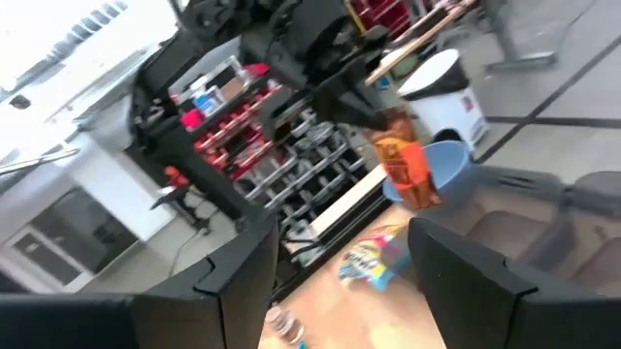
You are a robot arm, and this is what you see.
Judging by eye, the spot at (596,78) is 191 centimetres from the camera.
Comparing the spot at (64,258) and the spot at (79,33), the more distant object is the spot at (64,258).
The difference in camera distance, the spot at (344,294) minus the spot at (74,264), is -405 centimetres.
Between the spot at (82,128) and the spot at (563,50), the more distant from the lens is the spot at (82,128).
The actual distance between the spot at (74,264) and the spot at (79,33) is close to 331 centimetres.
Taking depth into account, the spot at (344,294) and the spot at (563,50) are 290 centimetres apart.
